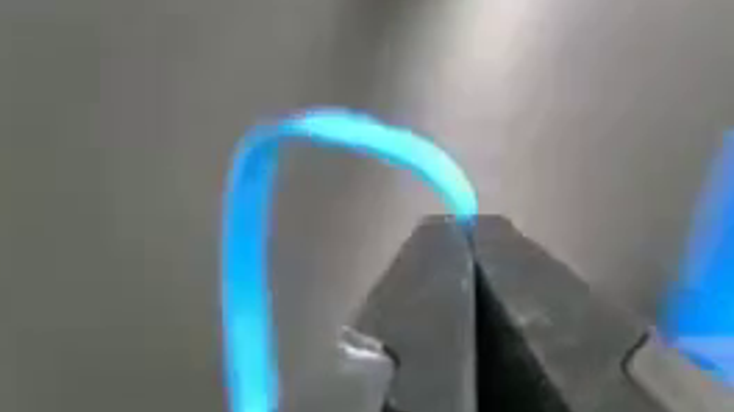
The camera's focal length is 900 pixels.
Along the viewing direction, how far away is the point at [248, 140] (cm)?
28.3 centimeters
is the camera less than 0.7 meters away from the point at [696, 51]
Yes
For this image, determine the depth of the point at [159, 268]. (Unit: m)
0.257 meters
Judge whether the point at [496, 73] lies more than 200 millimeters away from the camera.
Yes
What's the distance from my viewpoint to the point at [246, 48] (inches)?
11.9 inches
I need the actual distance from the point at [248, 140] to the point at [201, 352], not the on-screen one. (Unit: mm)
70 millimeters
